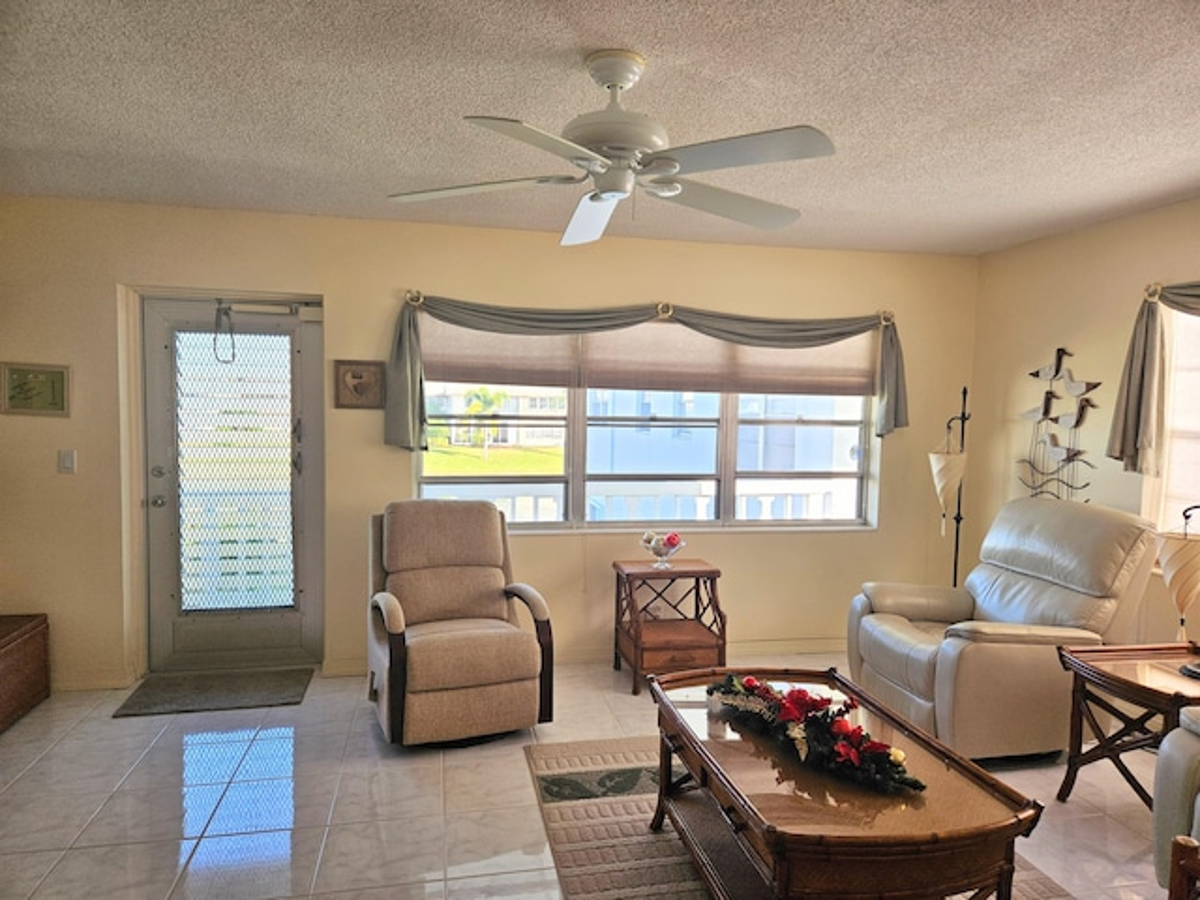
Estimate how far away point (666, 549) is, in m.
3.947
